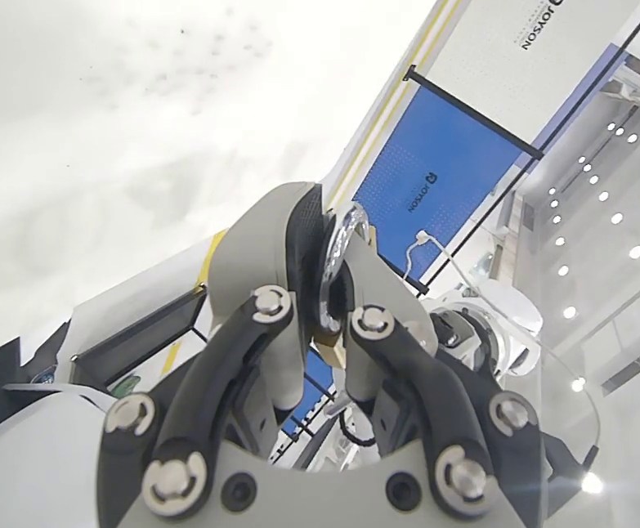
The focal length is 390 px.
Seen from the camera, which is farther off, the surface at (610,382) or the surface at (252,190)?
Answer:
The surface at (610,382)
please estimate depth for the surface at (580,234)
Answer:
28.8 ft
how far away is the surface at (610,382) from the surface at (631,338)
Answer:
3.3 ft
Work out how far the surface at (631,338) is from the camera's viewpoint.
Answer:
25.4 ft
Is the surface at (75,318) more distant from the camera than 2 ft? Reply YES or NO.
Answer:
YES
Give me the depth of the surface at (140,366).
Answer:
7.9 ft
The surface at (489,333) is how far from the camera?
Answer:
1.2 ft
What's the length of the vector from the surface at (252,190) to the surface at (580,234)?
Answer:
34.0 ft
